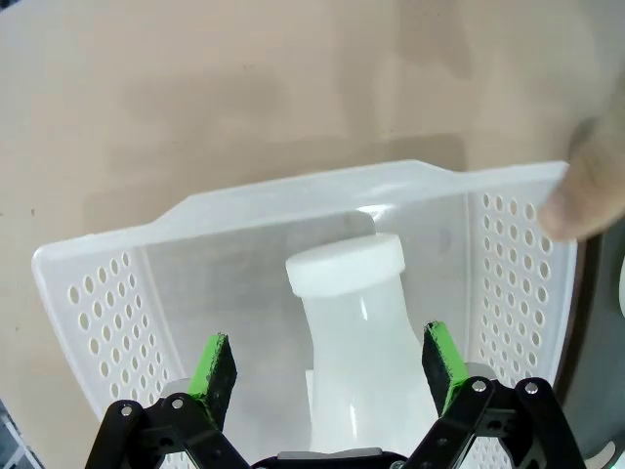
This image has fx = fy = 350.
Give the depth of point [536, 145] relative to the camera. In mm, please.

179 mm.

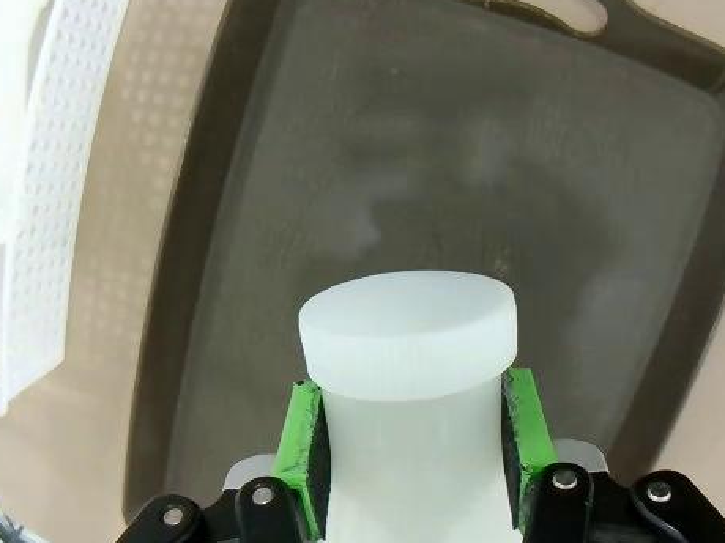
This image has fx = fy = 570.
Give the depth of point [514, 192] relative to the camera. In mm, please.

278 mm.

